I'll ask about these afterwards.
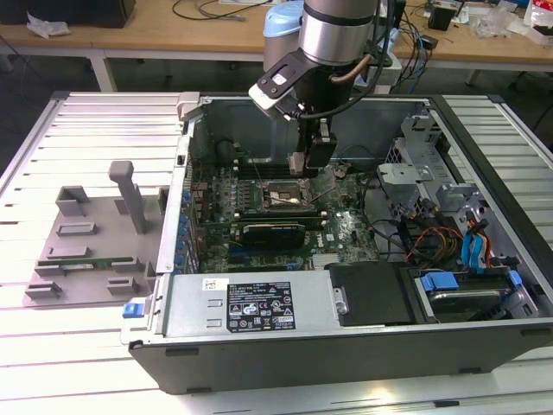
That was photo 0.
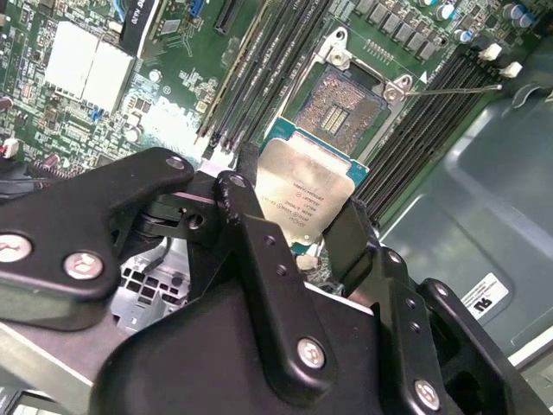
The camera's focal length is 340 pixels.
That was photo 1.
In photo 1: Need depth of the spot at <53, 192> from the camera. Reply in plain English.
That's 73 mm.

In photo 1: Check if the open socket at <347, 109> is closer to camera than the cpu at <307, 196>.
no

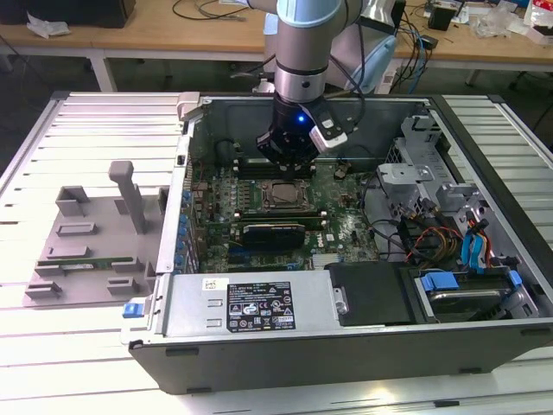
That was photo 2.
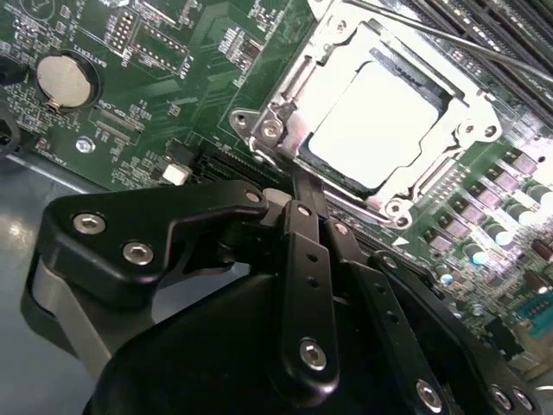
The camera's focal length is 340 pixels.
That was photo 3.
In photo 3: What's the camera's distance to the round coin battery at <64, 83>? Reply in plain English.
The camera is 133 mm from the round coin battery at <64, 83>.

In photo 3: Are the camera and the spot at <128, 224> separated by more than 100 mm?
no

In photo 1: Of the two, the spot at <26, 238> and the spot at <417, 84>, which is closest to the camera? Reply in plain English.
The nearer one is the spot at <26, 238>.

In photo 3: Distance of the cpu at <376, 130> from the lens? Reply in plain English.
The camera is 142 mm from the cpu at <376, 130>.

